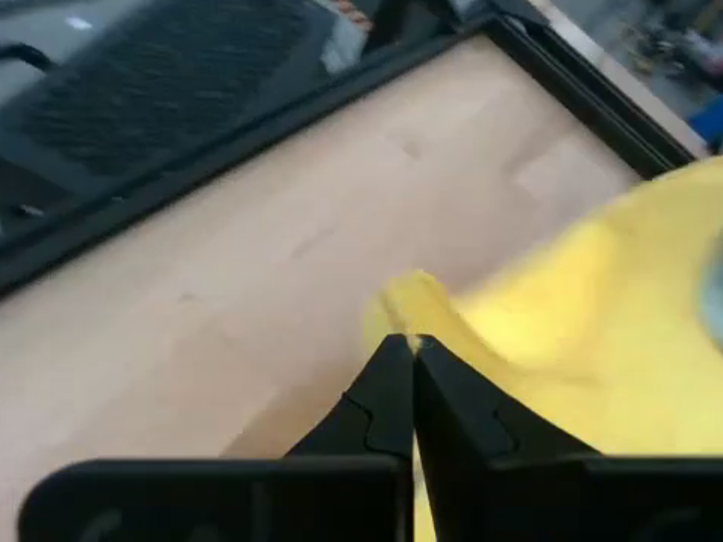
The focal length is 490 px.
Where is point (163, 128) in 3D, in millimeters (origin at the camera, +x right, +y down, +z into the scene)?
(-257, -184, 634)

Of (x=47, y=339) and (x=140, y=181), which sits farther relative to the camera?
(x=140, y=181)

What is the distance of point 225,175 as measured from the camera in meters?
0.289

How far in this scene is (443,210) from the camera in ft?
1.139

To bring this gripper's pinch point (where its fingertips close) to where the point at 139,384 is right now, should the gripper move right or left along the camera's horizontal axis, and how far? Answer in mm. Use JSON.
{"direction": "left", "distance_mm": 110}

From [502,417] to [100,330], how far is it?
0.207m

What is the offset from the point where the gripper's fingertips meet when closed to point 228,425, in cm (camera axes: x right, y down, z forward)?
(-7.2, 5.1, 11.3)

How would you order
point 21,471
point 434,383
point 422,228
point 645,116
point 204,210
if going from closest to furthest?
point 434,383 → point 21,471 → point 204,210 → point 422,228 → point 645,116

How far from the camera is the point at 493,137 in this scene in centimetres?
41.6

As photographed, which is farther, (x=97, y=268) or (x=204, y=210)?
(x=204, y=210)

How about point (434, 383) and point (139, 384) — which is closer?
point (434, 383)

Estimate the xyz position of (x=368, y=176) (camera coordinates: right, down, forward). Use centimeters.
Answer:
(0.5, -6.4, 33.4)

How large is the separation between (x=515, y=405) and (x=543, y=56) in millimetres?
509

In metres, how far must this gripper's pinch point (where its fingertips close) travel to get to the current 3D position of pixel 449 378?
0.028

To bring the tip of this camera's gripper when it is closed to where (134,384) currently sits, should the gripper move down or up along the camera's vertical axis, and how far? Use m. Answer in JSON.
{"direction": "down", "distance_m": 0.030}

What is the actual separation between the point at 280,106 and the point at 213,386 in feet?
0.595

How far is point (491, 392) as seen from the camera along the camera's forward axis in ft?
0.250

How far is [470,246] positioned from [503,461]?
0.294 metres

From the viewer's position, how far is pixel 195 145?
0.886 feet

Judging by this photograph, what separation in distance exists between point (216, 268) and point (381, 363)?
188 mm

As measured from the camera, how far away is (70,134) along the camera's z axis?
1.900ft

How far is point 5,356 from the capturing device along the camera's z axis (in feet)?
0.664

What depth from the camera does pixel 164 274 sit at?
0.246 metres

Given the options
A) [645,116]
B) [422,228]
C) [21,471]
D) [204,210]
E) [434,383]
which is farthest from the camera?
[645,116]

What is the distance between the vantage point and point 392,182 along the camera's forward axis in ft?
1.119

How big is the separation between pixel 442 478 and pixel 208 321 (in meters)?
0.188

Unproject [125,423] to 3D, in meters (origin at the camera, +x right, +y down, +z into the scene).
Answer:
(-0.100, 0.065, 0.207)
